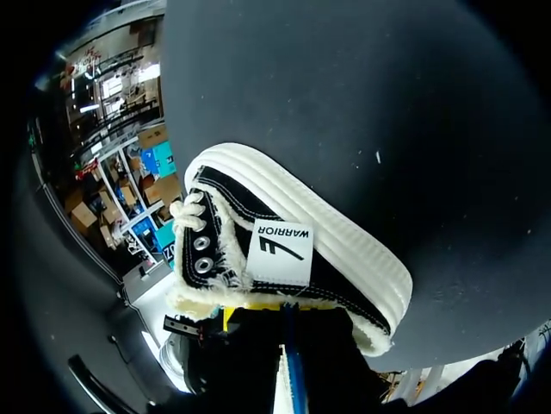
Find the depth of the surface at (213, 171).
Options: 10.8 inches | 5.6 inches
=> 5.6 inches
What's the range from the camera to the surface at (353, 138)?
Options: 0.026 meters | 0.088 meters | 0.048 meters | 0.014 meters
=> 0.088 meters
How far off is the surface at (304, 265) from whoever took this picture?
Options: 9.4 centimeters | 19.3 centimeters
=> 9.4 centimeters
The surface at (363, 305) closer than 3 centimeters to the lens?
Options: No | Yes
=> No
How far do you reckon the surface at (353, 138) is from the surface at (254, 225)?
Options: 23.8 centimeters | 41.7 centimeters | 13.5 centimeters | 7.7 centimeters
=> 7.7 centimeters
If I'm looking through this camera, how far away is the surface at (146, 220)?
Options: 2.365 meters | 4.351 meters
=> 2.365 meters
